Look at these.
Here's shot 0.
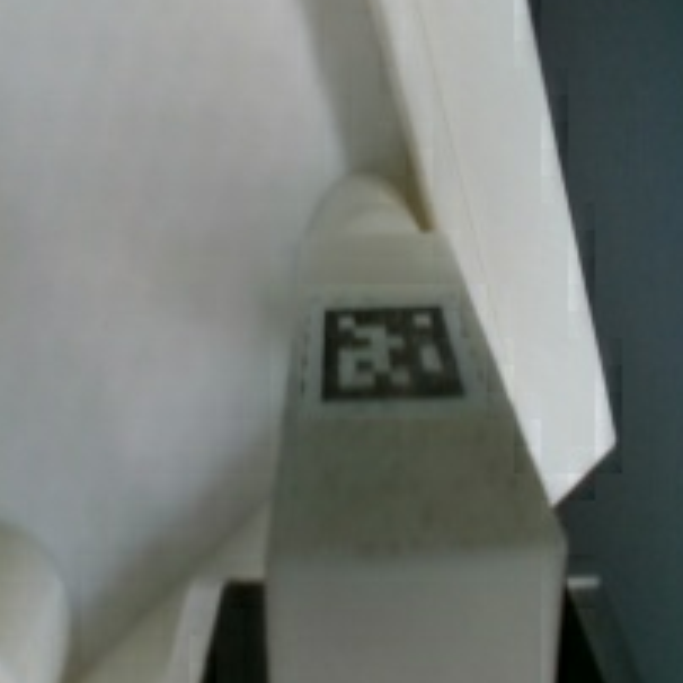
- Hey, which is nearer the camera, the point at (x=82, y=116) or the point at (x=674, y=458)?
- the point at (x=82, y=116)
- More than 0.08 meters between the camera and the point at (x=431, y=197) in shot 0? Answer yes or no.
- yes
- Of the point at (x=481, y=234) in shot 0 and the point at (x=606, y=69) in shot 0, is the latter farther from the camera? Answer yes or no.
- yes
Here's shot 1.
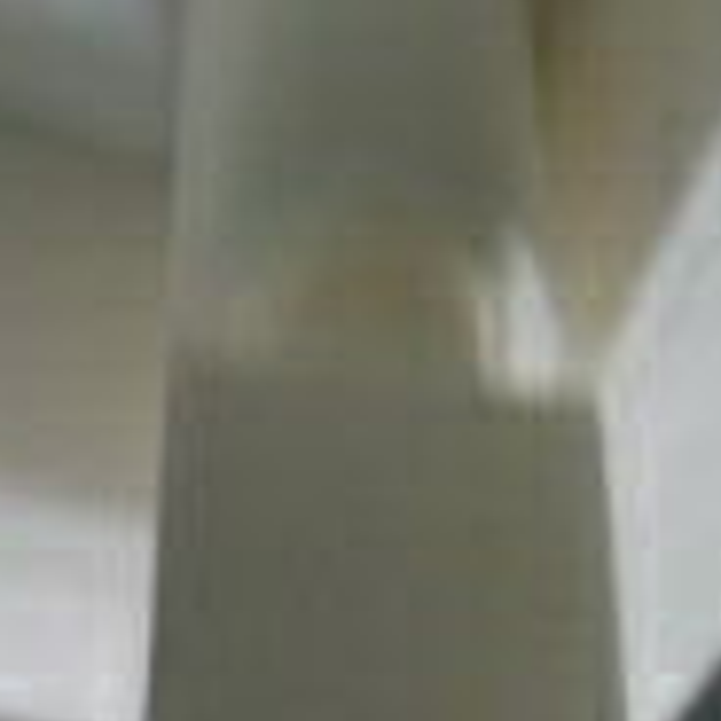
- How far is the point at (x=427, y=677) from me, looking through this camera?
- approx. 0.082 meters
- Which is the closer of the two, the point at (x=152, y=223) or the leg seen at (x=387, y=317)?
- the leg seen at (x=387, y=317)
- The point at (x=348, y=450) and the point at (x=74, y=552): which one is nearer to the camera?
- the point at (x=348, y=450)
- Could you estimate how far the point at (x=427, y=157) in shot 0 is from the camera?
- approx. 0.114 meters
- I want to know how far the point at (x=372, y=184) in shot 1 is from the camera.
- approx. 0.094 meters
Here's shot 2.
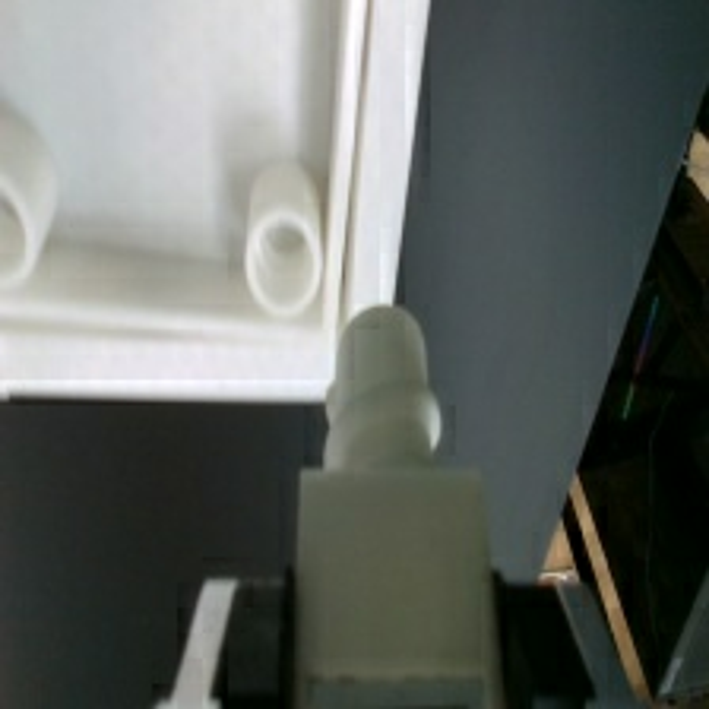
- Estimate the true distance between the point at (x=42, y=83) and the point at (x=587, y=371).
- approx. 0.293 meters
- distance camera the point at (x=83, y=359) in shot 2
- approx. 0.222 meters
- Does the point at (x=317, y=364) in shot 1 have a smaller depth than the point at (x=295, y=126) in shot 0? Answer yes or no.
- yes
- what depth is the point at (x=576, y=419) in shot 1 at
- approx. 0.090 meters
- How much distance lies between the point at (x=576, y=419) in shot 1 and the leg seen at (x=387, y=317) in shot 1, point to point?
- approx. 0.014 meters
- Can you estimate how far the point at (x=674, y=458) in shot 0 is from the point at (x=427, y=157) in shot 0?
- approx. 0.110 meters
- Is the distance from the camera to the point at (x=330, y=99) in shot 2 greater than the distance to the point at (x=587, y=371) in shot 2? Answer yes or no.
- no
